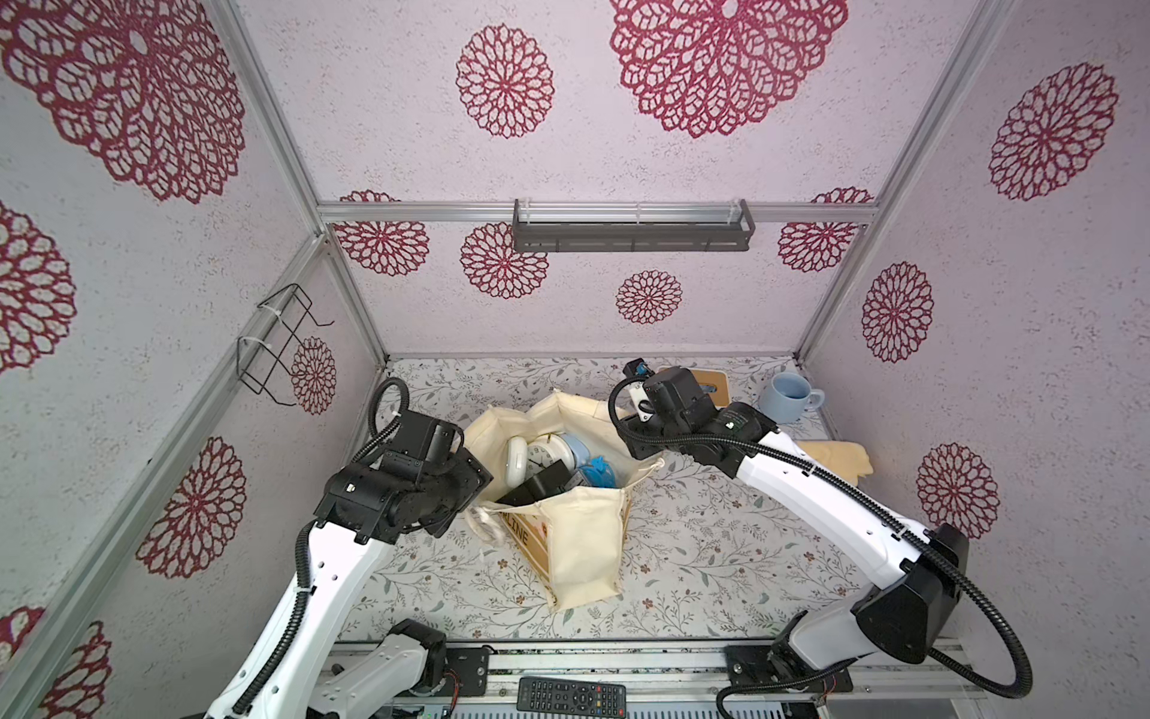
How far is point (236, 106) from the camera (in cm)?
74.0
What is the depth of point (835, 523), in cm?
46.2
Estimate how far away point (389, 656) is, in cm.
59.2
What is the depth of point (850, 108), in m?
0.815
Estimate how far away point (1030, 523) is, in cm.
66.6
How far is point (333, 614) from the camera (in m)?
0.412
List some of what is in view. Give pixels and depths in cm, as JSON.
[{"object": "black remote control", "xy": [599, 700], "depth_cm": 71.9}]
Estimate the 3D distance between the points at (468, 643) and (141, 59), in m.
0.980
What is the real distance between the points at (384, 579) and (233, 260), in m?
0.620
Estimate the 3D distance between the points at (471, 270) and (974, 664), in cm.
124.2
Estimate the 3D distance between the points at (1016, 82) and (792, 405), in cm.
65.5
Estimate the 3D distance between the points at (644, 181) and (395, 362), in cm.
79.8
